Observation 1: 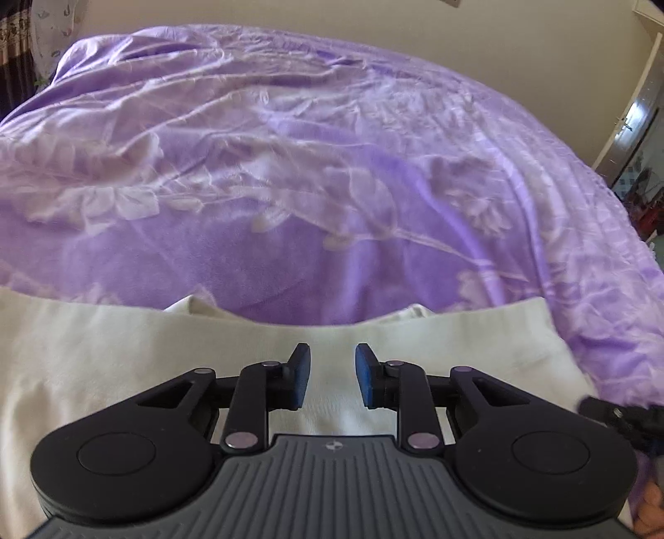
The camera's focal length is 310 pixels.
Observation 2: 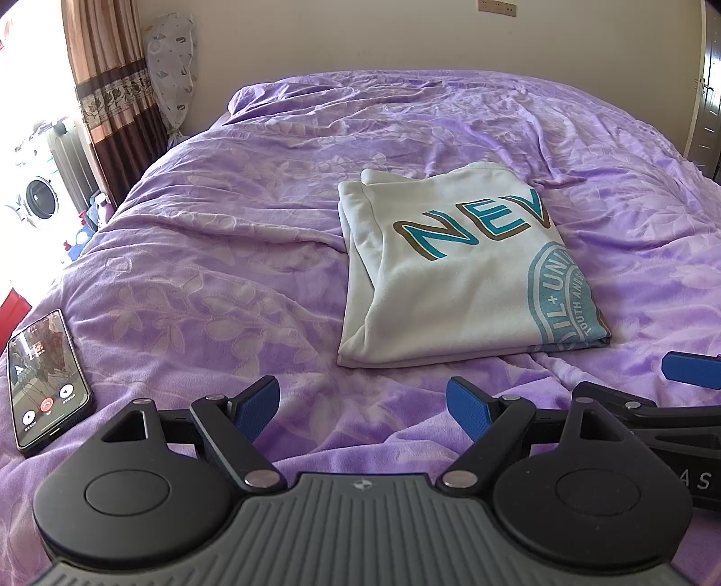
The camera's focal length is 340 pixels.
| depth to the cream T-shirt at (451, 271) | 0.293m |
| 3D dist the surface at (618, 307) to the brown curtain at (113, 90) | 1.918m |
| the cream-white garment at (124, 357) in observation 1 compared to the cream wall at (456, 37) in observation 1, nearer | the cream-white garment |
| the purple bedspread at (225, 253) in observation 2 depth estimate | 0.331m |
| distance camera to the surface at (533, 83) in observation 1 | 1.478m |
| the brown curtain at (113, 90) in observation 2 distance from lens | 1.031m |
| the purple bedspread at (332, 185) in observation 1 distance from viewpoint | 0.265m |
